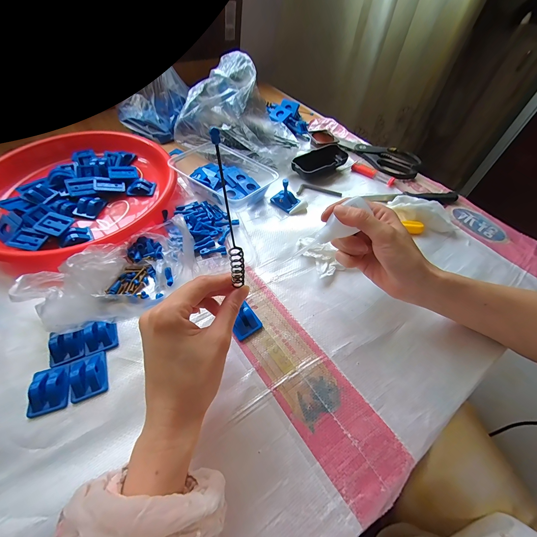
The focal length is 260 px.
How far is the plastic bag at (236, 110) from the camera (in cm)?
48.4
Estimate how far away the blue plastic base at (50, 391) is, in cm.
26.1
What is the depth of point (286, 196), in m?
0.410
